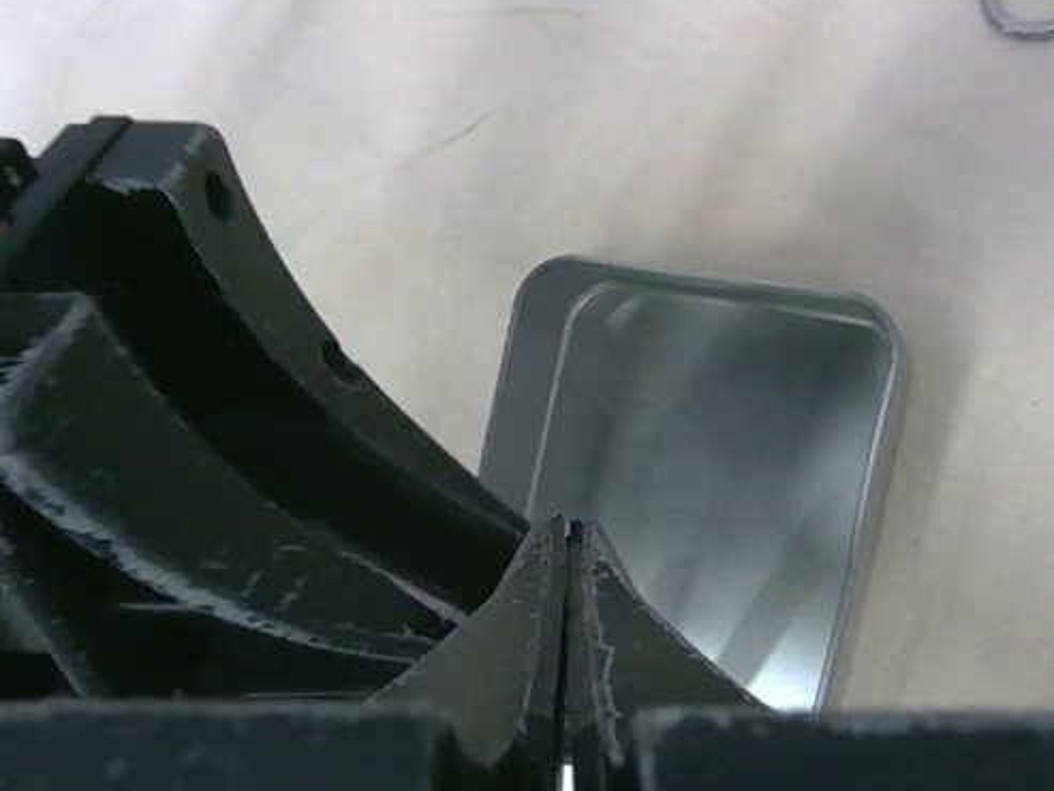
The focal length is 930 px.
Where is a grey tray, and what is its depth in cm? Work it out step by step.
Position in the image: (691, 426)
Edge pixels: (487, 430), (876, 513)
Apparent size = √((876 - 487)² + (513 - 430)²) = 398 px
True size ≈ 9.7 cm
Depth = focal length × true size / apparent size = 930 × 9.7 / 398 = 22.7 cm
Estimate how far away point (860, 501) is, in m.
0.21
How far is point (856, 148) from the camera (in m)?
0.21
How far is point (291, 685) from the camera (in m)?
0.13
